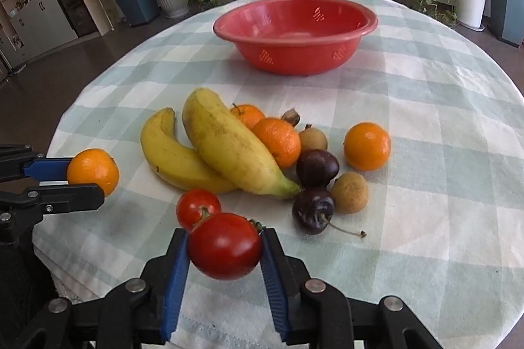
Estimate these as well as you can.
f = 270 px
From the camera's view, which side of the brown round fruit seen at (351, 192) should you push, right or left, to slide it away from the red tomato seen at (223, 246)?
Options: left | right
Answer: left
Which statement about distance from the camera is true: the brown round fruit seen at (351, 192) is nearer or the red tomato seen at (223, 246) is nearer?
Options: the red tomato is nearer | the brown round fruit is nearer
Answer: the red tomato is nearer
Rotate this picture by 180°. Which side is the red tomato seen at (223, 246) on relative to the brown round fruit seen at (351, 192), left or right?
Options: left | right
Answer: right
